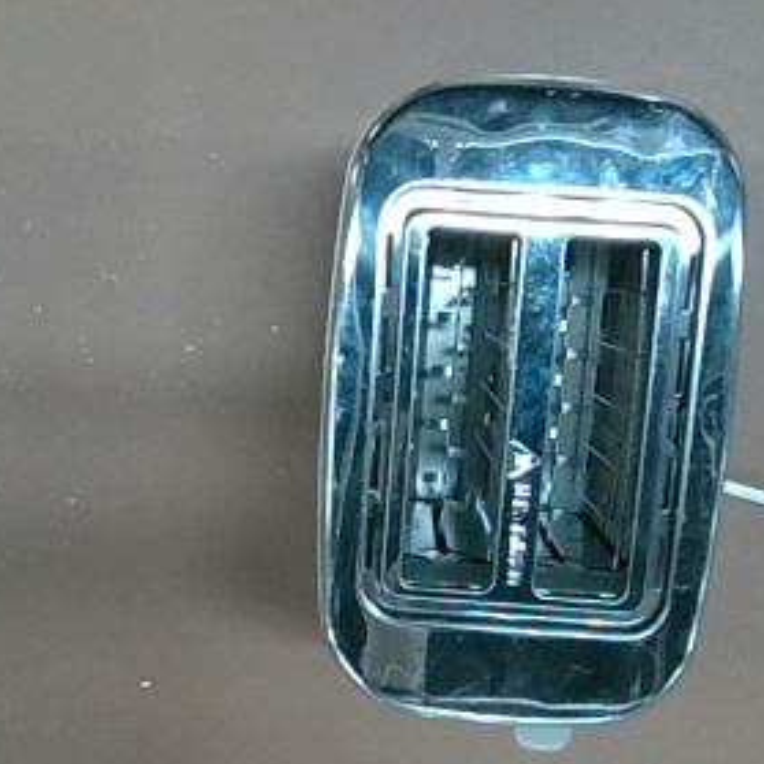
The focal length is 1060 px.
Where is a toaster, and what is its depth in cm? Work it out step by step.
Location: (538, 431)
Endpoints: (500, 720), (554, 79)
Apparent size = √((554 − 500)² + (720 − 79)²) = 643 px
Real size ≈ 24.5 cm
Distance from the camera = focal length × real size ÷ apparent size = 1060 × 24.5 ÷ 643 = 40.4 cm
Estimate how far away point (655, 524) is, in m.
0.409
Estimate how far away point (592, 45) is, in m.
0.553
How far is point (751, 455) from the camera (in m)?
0.582
